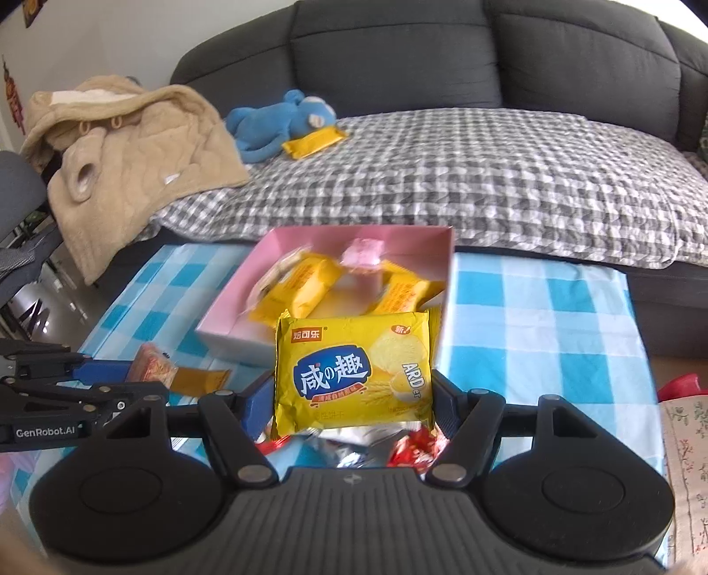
**Question:** How far should the jaws open to grab the jam-biscuit packet at <343, 372>? Measure in inches.
**Answer:** 2.4 inches

**Question:** Which object, the beige blanket at <138, 150> or the jam-biscuit packet at <343, 372>, has more distance to the camera?
**Answer:** the beige blanket

**Question:** How far is the blue plush toy at <259, 130> from me, looking through this camera? Measure in inches.
**Answer:** 27.8 inches

**Question:** The beige blanket at <138, 150> is how far from the blue plush toy at <259, 130>? Measure in inches.
**Answer:** 13.4 inches

